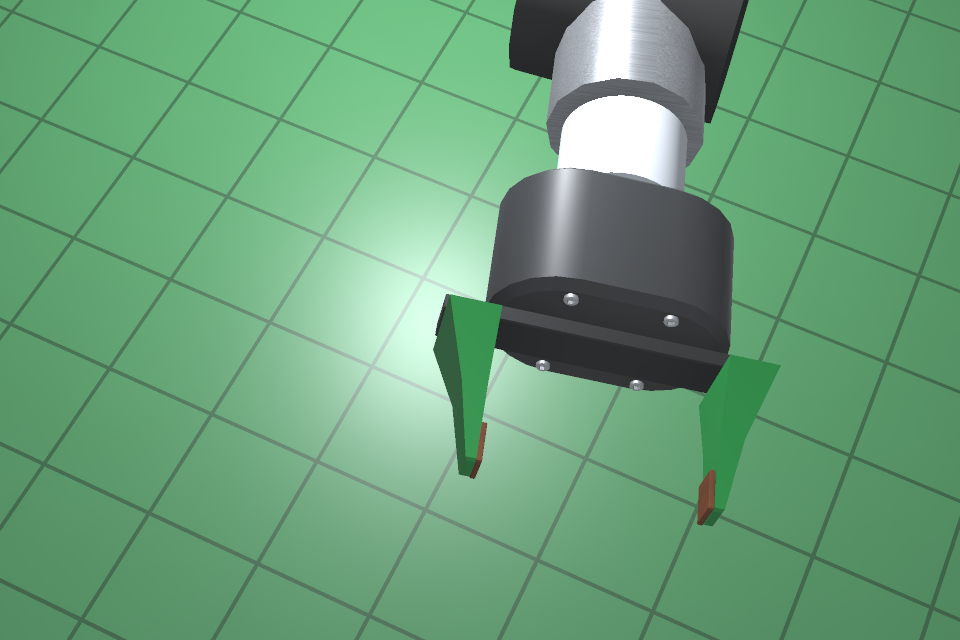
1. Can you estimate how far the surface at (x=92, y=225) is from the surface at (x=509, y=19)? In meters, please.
0.23
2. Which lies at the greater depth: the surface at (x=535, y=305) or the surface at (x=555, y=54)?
surface at (x=555, y=54)
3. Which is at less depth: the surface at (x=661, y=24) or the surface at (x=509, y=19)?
surface at (x=661, y=24)
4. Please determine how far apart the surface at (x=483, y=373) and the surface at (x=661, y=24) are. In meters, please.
0.16
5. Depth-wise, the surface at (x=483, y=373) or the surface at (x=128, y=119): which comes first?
surface at (x=483, y=373)
